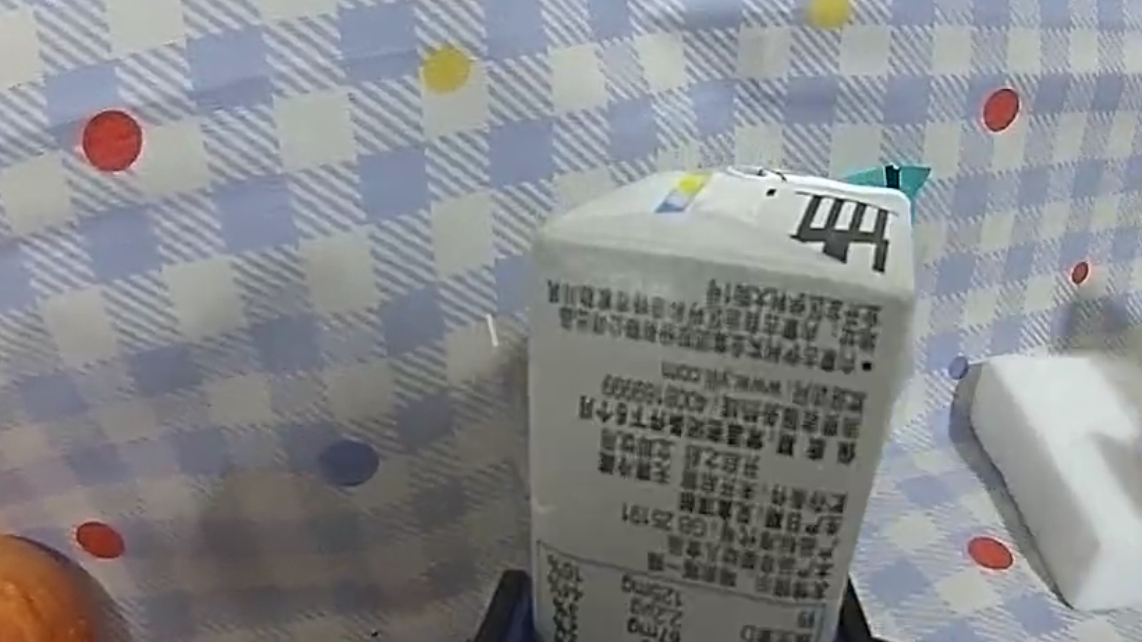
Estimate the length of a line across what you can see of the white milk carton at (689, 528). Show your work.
Real size ~ 3.7 cm
Edges: (533, 522), (857, 536)
Size in pixels = sqrt((857 - 533)**2 + (536 - 522)**2) = 324 px
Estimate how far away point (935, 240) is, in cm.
26.8
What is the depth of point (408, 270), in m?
0.184
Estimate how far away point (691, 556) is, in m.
0.093
